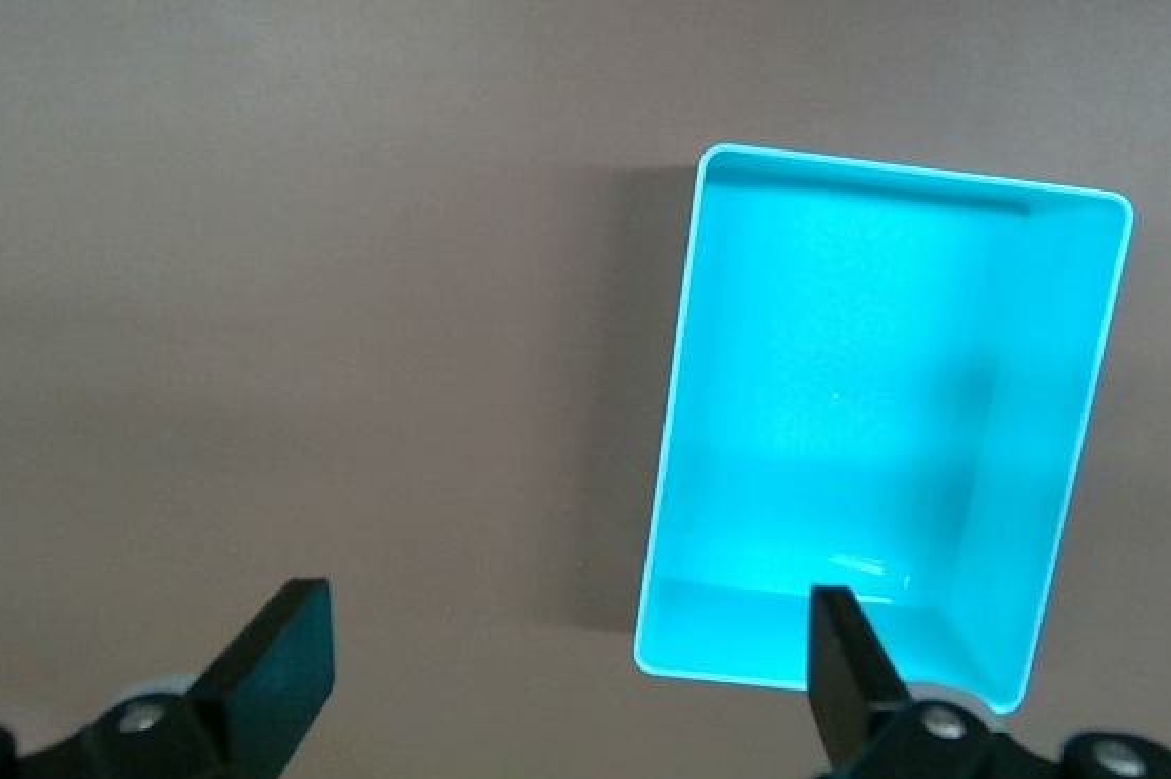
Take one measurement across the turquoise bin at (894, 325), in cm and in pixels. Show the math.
True span ~ 25.4 cm
Edge pixels: (669, 404), (1078, 459)
Span in the image = sqrt((1078 - 669)**2 + (459 - 404)**2) = 413 px
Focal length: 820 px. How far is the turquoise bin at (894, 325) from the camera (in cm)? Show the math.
Depth = focal length * true span / span in the image = 820 * 25.4 / 413 = 50.4 cm
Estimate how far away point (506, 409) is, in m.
0.575
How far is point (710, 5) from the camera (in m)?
0.532
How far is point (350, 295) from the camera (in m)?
0.564
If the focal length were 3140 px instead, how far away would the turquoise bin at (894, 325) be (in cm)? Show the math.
Depth = focal length * true span / span in the image = 3140 * 25.4 / 413 = 193.1 cm
